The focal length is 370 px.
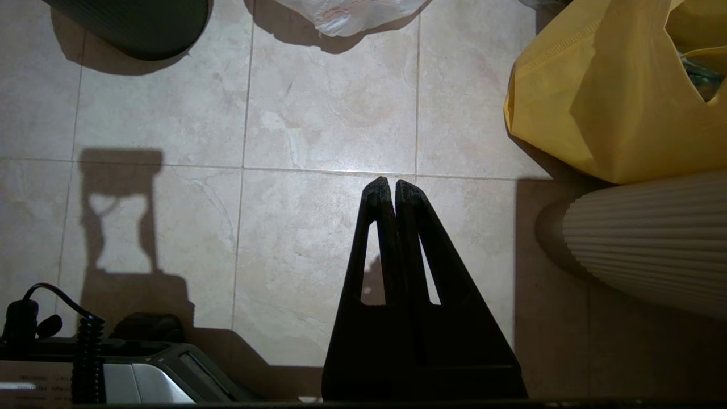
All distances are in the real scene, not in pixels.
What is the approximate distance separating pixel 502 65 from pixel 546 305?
17.10 inches

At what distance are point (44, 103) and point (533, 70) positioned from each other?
84.8cm

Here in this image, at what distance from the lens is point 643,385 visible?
62.4cm

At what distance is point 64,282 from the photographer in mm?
629

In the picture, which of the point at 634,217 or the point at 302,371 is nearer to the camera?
the point at 634,217

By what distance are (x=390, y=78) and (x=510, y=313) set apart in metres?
0.46

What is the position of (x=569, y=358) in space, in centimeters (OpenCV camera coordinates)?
(36.0, 26.9, 62.5)

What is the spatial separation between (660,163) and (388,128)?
15.25 inches

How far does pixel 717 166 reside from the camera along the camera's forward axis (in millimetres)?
368

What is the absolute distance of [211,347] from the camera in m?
0.62

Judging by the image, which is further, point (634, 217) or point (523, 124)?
point (523, 124)

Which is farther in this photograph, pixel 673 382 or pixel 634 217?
pixel 673 382

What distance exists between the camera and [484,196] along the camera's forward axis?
0.64m

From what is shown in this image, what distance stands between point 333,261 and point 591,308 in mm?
463

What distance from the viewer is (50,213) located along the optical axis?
0.64 metres

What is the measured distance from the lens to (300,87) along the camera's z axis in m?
0.65

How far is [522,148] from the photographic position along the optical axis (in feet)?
2.11

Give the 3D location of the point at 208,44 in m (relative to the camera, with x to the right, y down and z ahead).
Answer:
(-0.281, -0.291, 0.656)

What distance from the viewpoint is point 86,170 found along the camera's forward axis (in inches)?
25.30

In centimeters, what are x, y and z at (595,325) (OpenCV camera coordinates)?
(40.8, 21.3, 63.1)

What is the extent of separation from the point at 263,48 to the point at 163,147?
0.25 meters
